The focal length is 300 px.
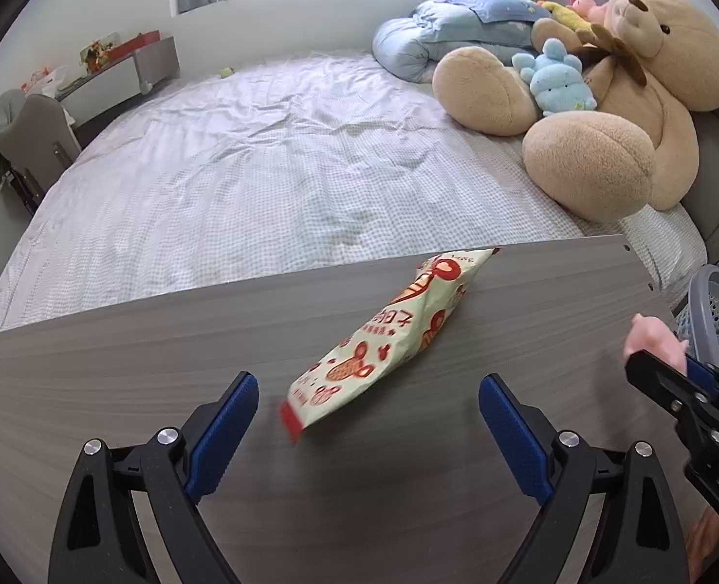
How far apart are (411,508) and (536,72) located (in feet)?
2.648

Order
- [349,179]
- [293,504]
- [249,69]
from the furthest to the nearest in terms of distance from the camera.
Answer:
1. [249,69]
2. [349,179]
3. [293,504]

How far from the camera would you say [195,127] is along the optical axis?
56.5 centimetres

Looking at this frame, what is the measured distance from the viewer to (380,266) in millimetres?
182

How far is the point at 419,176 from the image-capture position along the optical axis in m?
0.415

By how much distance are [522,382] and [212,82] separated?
1310 mm

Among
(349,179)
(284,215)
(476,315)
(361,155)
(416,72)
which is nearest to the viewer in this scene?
(476,315)

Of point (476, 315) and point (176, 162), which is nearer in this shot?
point (476, 315)

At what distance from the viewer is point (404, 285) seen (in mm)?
174

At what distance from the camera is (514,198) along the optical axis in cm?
39.1

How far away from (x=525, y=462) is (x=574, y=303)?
0.143m

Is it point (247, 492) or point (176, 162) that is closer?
point (247, 492)

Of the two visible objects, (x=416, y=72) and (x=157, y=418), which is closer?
(x=157, y=418)

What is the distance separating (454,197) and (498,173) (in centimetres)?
13.5

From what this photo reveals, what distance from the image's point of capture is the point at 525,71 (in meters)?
0.490

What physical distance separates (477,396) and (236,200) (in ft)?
1.254

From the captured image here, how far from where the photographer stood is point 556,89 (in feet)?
1.424

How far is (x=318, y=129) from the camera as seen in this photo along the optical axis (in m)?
0.505

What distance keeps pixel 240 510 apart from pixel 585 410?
0.189 metres

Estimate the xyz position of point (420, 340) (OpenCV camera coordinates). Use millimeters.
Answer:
(25, 20, 122)

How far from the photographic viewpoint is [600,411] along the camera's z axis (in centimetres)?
12.2

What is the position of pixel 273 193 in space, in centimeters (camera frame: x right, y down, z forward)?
(-11.9, -13.5, 38.4)

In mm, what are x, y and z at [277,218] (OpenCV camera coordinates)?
(-103, -92, 355)
